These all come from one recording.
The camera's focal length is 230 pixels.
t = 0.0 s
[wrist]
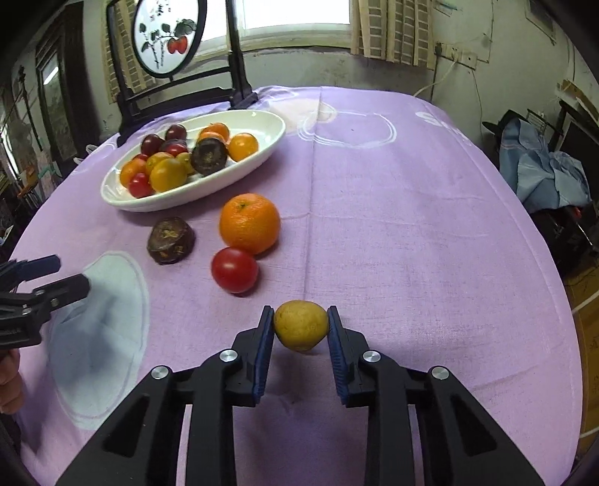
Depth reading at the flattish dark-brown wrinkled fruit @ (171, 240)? It's about 0.160 m away.
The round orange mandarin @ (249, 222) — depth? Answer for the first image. The round orange mandarin @ (249, 222) sits about 0.148 m away.
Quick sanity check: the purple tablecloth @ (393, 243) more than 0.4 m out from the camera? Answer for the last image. No
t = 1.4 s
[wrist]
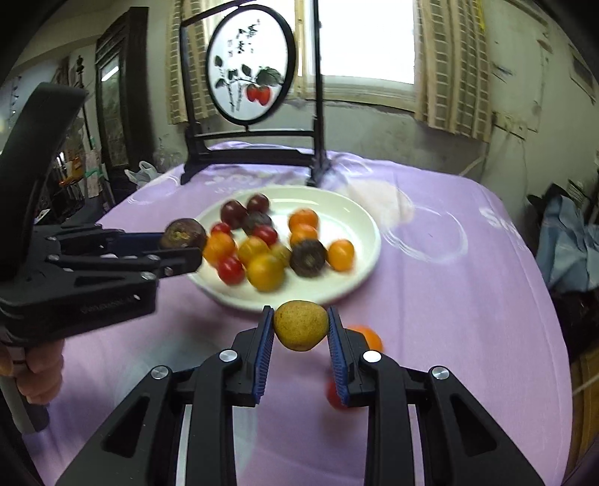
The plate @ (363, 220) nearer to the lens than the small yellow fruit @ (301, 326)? No
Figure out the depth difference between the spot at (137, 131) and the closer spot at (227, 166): It's 0.538 m deeper.
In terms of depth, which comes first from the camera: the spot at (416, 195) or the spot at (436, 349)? The spot at (436, 349), by the look of it.
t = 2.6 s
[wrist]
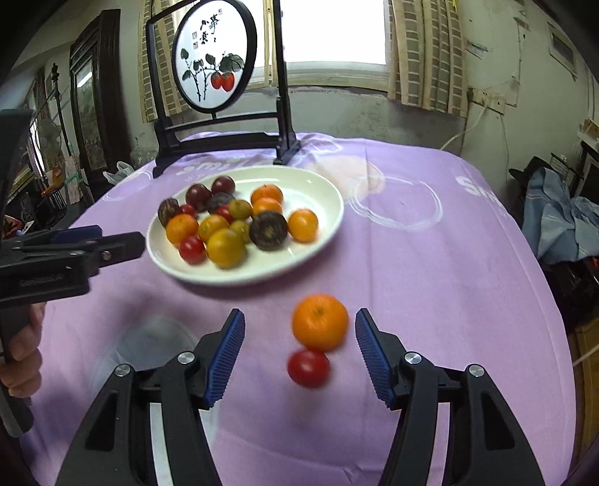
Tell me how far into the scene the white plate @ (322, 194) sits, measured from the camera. The camera is 0.313 m from the white plate @ (322, 194).
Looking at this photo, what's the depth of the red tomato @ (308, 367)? I'd say 0.145 m.
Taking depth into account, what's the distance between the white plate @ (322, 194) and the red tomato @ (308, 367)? Roughly 0.234 m in a straight line.
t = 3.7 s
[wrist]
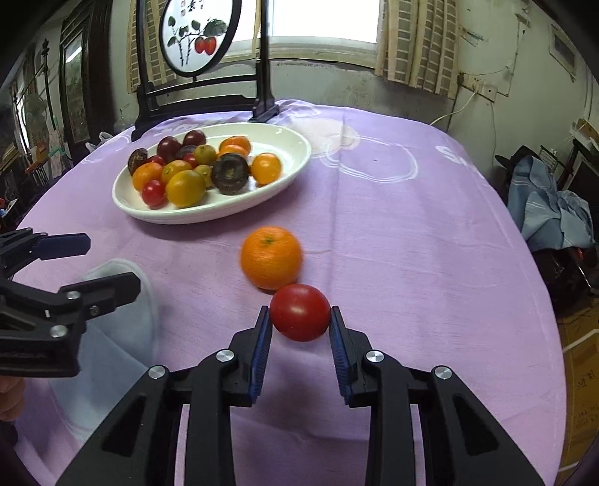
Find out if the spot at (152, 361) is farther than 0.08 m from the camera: Yes
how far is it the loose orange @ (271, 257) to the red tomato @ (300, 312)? Best guess: 0.051 m.
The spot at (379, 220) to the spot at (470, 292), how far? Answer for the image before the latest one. I'd say 0.146 m.
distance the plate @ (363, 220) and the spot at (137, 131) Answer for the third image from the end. Best guess: 1.632 m.
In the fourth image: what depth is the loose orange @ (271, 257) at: The camera is 0.148 m from the loose orange @ (271, 257).
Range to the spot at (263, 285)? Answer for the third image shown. Its depth is about 0.227 m.
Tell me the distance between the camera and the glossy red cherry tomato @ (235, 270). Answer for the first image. The camera is 0.135 m from the glossy red cherry tomato @ (235, 270).
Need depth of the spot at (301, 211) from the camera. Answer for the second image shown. About 0.309 m.
